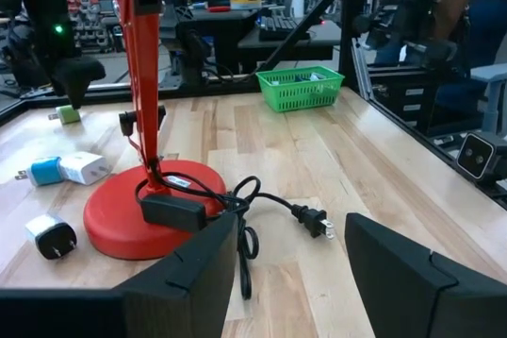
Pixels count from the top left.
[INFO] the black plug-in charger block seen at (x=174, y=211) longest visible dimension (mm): 61
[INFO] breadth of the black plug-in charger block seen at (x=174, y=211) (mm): 27
